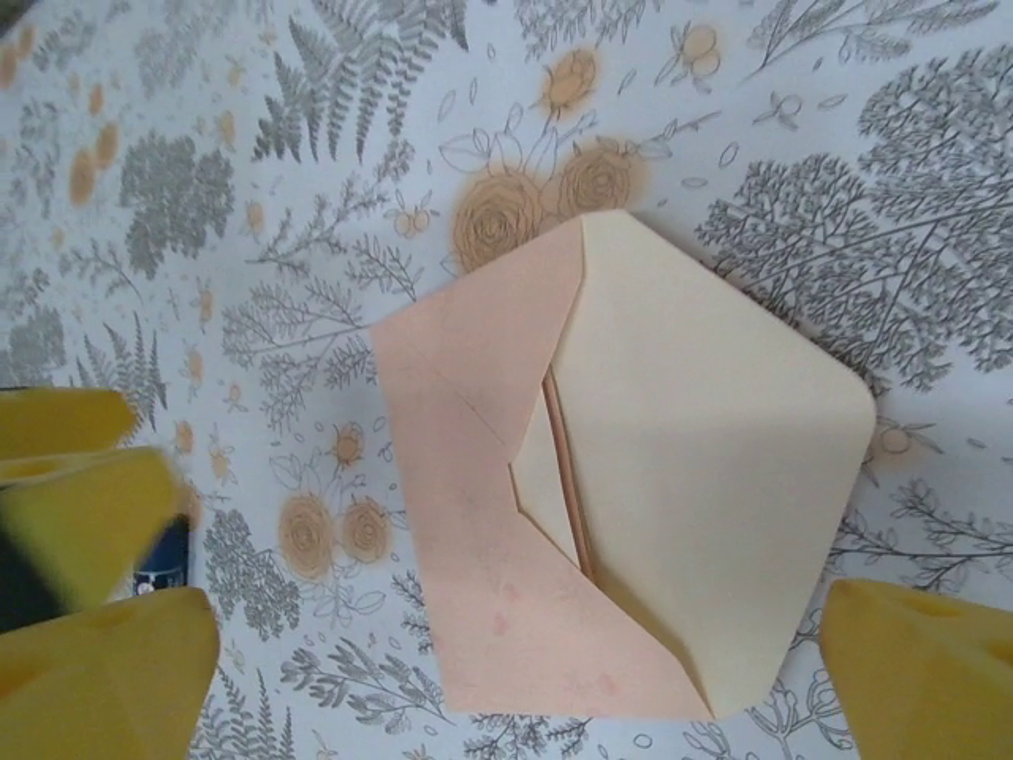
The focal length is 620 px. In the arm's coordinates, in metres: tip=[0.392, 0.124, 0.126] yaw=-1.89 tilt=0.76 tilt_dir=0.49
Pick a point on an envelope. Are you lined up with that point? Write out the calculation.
Envelope: pixel (719, 434)
Where the gripper would land, going straight down: (724, 513)
Error right in the picture: about -0.001 m
Error up in the picture: about 0.024 m
Picture right, in the arm's axes = (cos(yaw), sin(yaw)) = (cos(-1.89), sin(-1.89)) = (-0.314, -0.949)
Picture up, in the arm's axes = (-sin(yaw), cos(yaw)) = (0.949, -0.314)
Move = error right * picture right + error up * picture up = -0.001 * (-0.314, -0.949) + 0.024 * (0.949, -0.314) = (0.023, -0.007) m
Goal = tip + move = (0.392, 0.124) + (0.023, -0.007) = (0.415, 0.117) m
Length of the move = sqrt(0.023^2 + (-0.007)^2) = 0.024 m
Lined up (within 0.02 m)? 0.024 >= 0.02, so no
